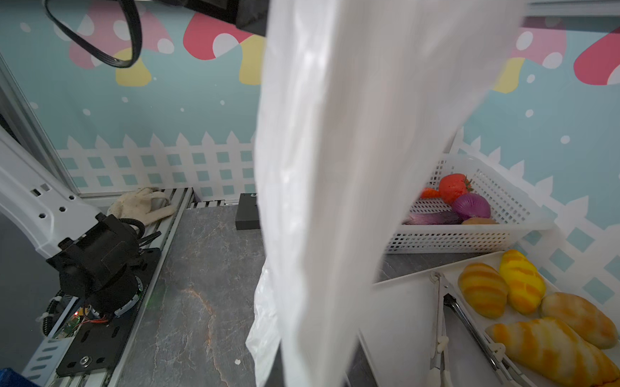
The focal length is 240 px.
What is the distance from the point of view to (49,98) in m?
0.488

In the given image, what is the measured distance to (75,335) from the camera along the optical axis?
360 millimetres

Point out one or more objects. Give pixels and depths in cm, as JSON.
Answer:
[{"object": "white basket", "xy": [452, 239], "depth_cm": 45.9}, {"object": "purple onion", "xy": [471, 206], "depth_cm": 53.3}]

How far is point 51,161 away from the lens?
54.5 cm

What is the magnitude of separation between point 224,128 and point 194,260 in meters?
0.297

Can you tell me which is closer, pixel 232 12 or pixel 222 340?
pixel 232 12

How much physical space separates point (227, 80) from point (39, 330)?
51.4 centimetres

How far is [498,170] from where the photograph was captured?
22.29 inches

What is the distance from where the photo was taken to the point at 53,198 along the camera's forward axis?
0.943ft

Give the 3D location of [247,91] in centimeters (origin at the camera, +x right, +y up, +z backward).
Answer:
(-14.7, 22.4, -54.7)

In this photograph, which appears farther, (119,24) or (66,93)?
(66,93)

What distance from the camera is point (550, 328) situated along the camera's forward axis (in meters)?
0.350

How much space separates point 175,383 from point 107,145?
1.691 ft

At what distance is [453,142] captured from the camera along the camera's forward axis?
2.275 feet

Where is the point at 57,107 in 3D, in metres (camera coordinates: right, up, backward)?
(-0.542, 0.174, -0.499)

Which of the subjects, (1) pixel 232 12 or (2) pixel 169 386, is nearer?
(1) pixel 232 12

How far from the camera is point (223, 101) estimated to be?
548 millimetres

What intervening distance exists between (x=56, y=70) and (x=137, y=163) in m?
0.218
